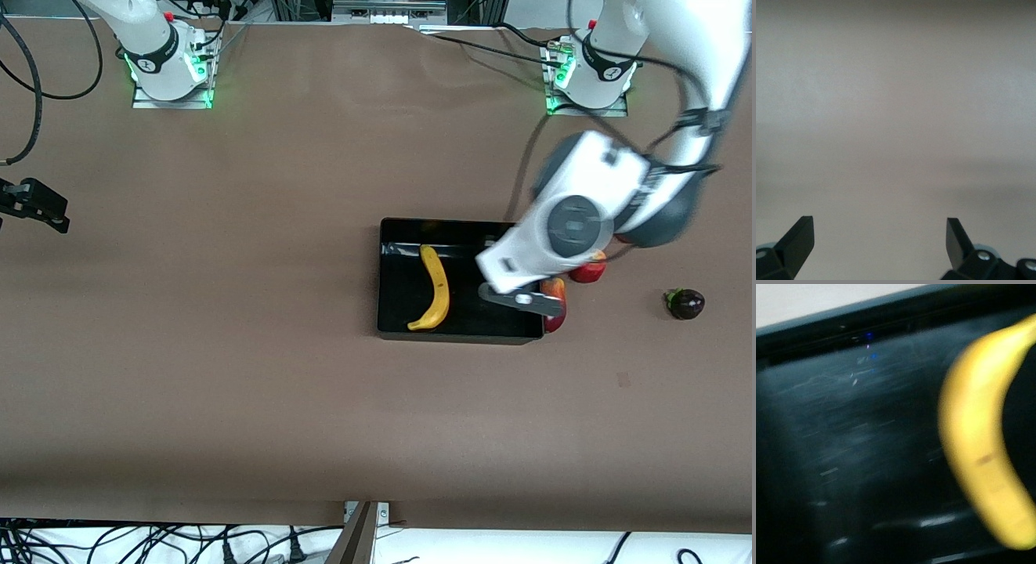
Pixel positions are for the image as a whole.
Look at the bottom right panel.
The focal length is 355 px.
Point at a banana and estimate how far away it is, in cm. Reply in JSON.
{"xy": [989, 428], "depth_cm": 26.4}
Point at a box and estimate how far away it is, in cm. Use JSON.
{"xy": [856, 464], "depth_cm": 30.9}
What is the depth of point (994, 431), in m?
0.267
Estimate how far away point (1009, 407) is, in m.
0.291
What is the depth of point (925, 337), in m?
0.272
